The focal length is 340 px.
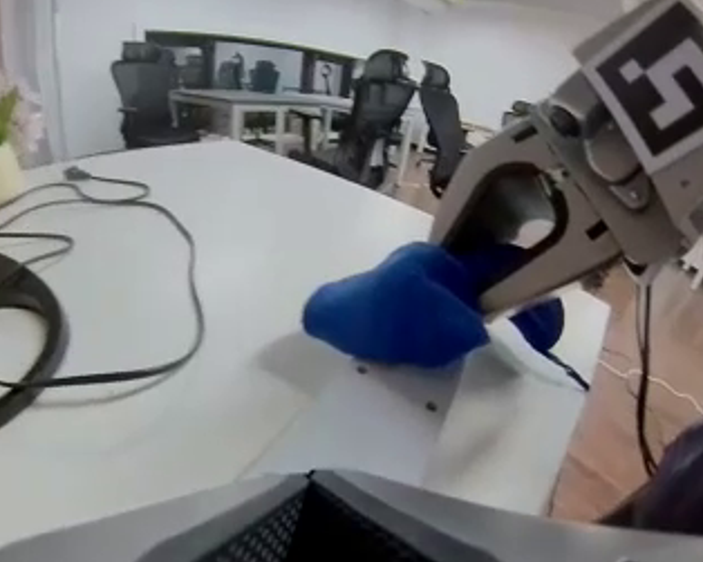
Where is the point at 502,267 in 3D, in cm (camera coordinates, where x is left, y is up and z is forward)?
(-9.0, 0.9, 19.8)

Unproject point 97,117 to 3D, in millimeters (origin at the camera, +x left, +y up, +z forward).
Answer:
(2450, 1682, 2641)

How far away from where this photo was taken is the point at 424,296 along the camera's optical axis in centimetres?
16.6

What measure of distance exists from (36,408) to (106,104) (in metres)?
3.84

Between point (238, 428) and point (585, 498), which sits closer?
point (238, 428)

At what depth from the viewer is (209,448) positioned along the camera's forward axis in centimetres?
14.1

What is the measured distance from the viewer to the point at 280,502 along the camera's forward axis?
0.264 feet

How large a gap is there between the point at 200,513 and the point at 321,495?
0.123ft

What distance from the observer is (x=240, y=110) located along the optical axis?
2.19 meters

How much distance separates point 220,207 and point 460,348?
0.34 m

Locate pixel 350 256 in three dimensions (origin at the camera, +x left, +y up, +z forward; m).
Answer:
(0.001, 0.025, 0.337)

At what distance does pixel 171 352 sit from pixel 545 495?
227mm

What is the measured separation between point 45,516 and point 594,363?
374 mm

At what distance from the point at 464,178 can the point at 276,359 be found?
0.529ft

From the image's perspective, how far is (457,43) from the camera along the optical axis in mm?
4424

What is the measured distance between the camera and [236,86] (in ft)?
11.82

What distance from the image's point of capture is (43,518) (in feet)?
0.29

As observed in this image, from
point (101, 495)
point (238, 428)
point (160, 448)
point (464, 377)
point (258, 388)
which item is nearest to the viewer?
point (101, 495)

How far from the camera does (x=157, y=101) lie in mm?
2412

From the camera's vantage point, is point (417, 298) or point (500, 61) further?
point (500, 61)

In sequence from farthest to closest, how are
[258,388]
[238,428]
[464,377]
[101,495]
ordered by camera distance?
[464,377] > [258,388] > [238,428] > [101,495]

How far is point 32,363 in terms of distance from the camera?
138 mm
